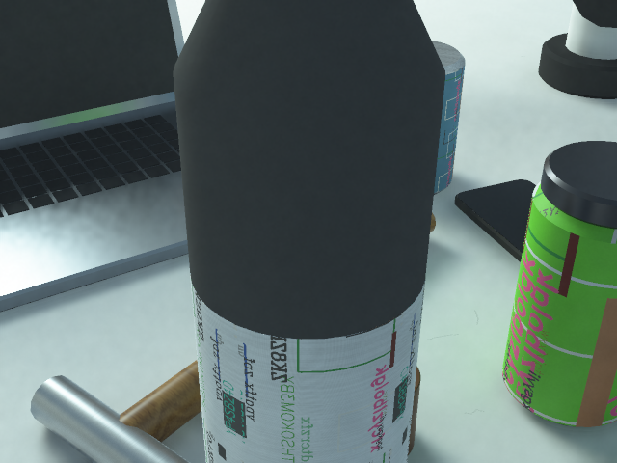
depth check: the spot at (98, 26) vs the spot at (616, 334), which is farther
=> Of the spot at (98, 26) and the spot at (616, 334), the more distant from the viewpoint is the spot at (98, 26).
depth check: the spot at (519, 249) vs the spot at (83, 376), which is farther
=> Of the spot at (519, 249) and the spot at (83, 376), the more distant from the viewpoint is the spot at (519, 249).
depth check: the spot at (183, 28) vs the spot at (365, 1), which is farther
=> Of the spot at (183, 28) and the spot at (365, 1), the more distant from the viewpoint is the spot at (183, 28).
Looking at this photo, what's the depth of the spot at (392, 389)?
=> The camera sees the spot at (392, 389) at a depth of 11.8 inches.
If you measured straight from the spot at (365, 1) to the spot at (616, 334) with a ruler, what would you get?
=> Going straight from the spot at (365, 1) to the spot at (616, 334) covers 9.9 inches.
